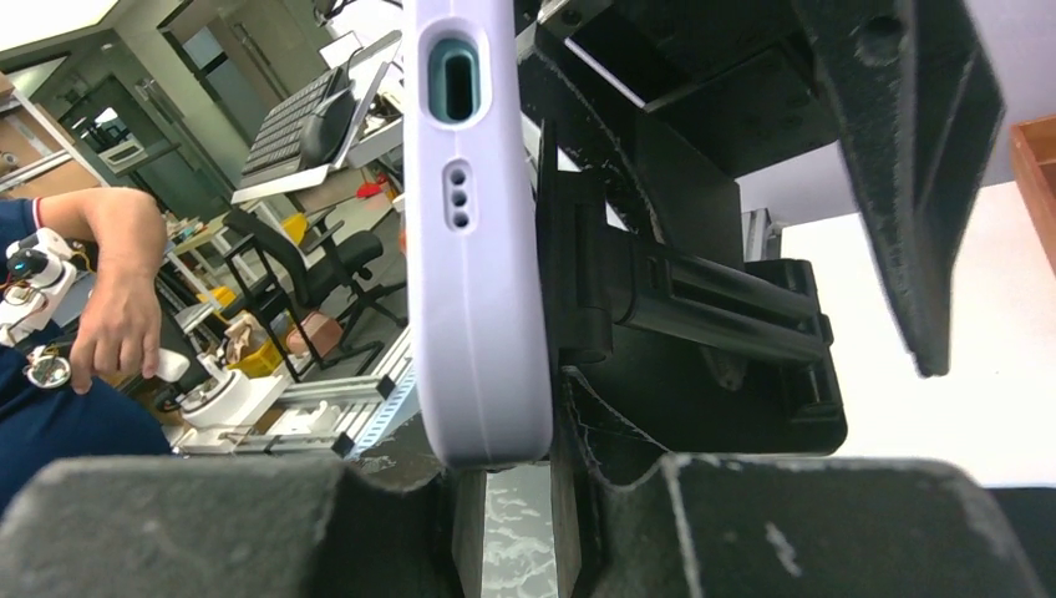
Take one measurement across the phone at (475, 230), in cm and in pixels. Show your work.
Real span: about 1.9 cm
Opposite edges: (408, 237), (533, 225)
Span in the image = sqrt((533 - 408)^2 + (237 - 225)^2) = 126 px
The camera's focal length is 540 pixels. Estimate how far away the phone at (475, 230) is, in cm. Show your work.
Depth = focal length * real span / span in the image = 540 * 1.9 / 126 = 8.1 cm
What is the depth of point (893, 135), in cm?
11.5
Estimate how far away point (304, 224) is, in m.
4.13
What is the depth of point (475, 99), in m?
0.09
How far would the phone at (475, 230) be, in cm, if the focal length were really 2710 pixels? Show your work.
Depth = focal length * real span / span in the image = 2710 * 1.9 / 126 = 40.9 cm
